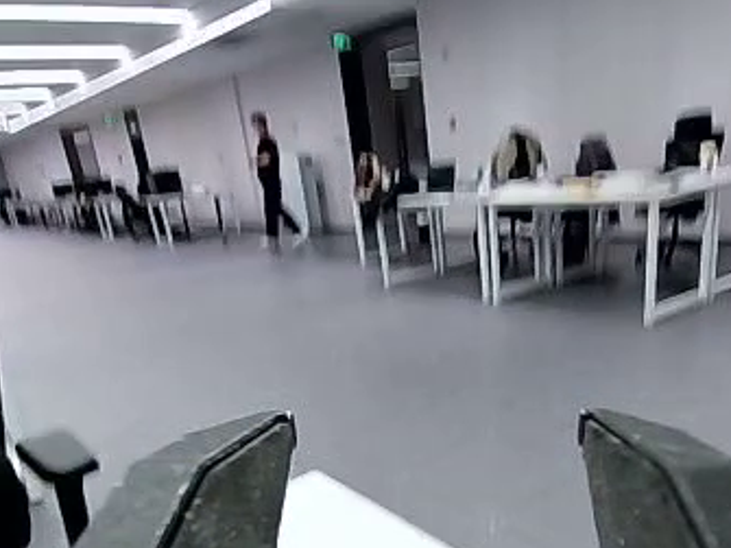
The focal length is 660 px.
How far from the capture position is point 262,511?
87 millimetres

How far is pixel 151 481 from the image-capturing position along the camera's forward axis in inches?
2.89

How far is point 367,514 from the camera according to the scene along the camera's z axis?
26.31 inches

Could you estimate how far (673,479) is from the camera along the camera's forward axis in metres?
0.07

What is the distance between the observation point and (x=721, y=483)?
6.2 cm

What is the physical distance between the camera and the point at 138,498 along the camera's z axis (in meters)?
0.07
